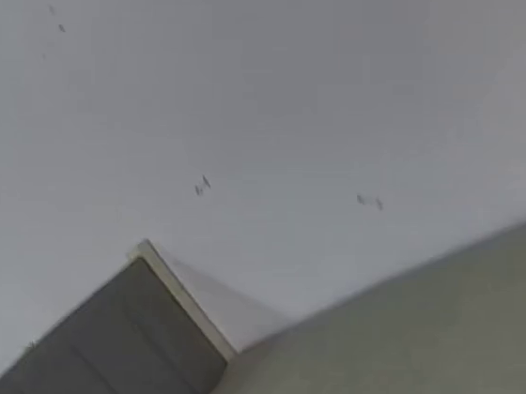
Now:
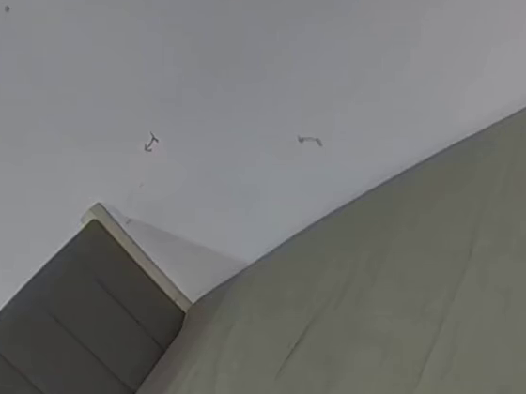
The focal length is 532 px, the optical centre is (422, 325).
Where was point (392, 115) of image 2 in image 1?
[461, 183]
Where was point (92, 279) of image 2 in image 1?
[128, 319]
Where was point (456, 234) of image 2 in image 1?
[520, 351]
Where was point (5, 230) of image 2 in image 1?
[52, 250]
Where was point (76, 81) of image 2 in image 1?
[129, 110]
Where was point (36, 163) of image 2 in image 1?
[86, 189]
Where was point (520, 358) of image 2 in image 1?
out of view
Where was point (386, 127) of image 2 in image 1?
[454, 194]
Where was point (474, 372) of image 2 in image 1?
out of view
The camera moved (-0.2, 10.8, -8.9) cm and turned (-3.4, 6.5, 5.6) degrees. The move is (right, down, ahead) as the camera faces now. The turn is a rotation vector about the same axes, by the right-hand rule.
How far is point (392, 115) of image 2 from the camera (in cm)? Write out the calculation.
Same point in image 1: (461, 183)
Lens distortion: too large to triangulate
Depth ≈ 103.5 cm
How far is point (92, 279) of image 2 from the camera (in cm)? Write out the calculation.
Same point in image 1: (128, 319)
Lens distortion: too large to triangulate
Depth ≈ 111.2 cm
